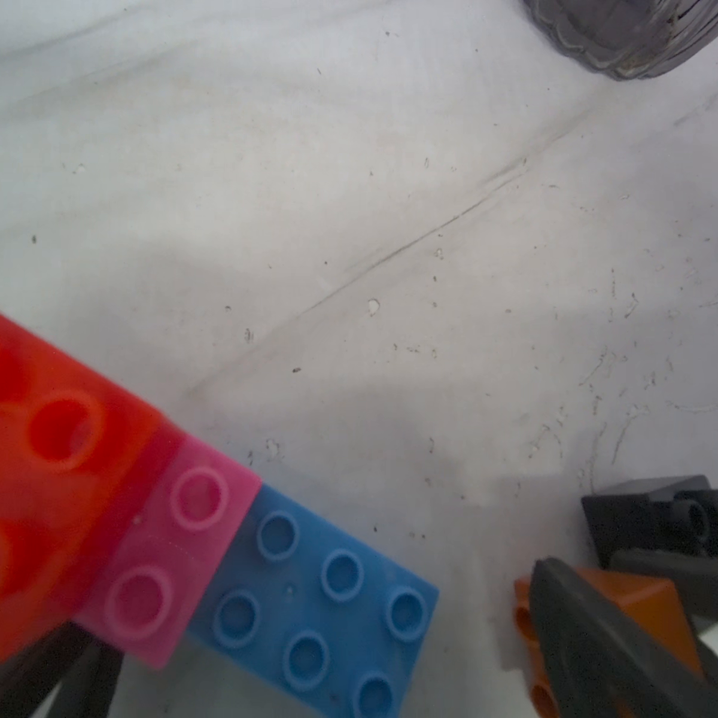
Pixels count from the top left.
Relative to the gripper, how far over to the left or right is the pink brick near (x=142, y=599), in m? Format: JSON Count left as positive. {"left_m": 0.031}
